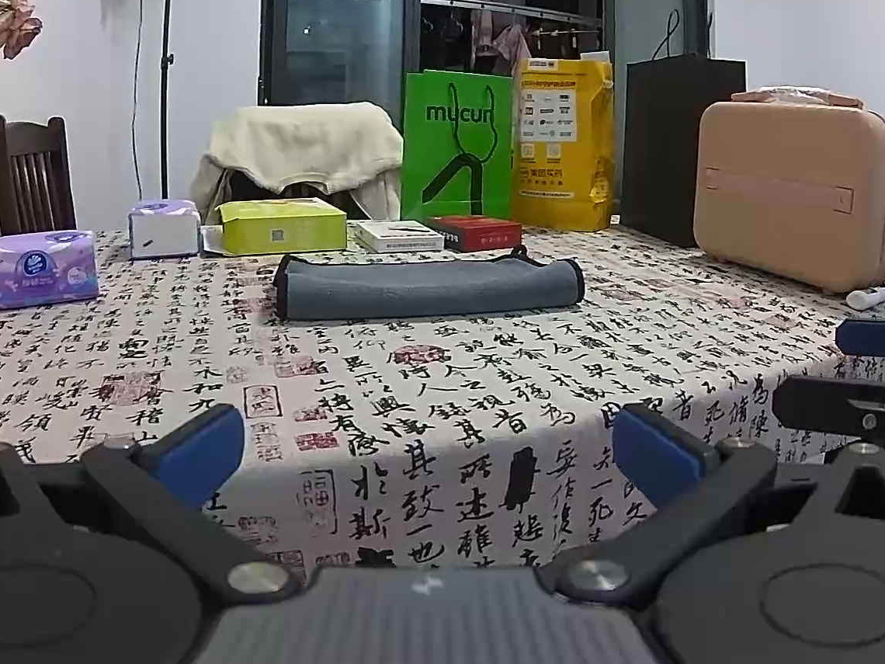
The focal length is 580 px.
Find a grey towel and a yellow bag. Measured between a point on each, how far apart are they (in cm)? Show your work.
Grey towel: pixel (428, 287), depth ≈ 52.3 cm
Yellow bag: pixel (563, 144), depth ≈ 99.3 cm
Offset across the image ≈ 33.2 cm
Depth offset = 99.3 - 52.3 = 47.0 cm
Straight-line distance = √(offset across the image² + depth offset²) = √(33.2² + 47.0²) = 57.5 cm
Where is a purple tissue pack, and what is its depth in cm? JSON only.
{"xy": [38, 269], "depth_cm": 48.2}
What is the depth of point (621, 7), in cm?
268.2
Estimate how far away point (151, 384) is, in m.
0.357
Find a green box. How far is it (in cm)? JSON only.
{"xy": [283, 224], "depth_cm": 76.5}
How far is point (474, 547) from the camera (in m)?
0.324
